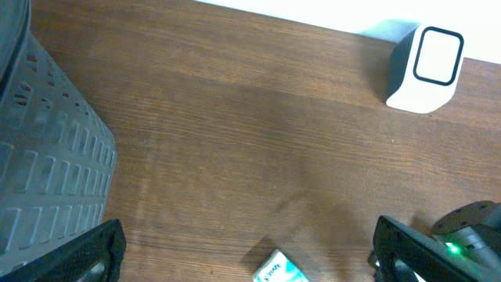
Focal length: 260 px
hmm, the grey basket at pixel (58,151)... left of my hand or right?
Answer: left
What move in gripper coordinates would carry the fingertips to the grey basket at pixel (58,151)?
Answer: 15.9 cm left, 2.7 cm down and 11.2 cm forward
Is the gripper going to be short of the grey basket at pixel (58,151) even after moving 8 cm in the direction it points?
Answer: yes
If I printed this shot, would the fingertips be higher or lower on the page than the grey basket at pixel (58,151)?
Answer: lower
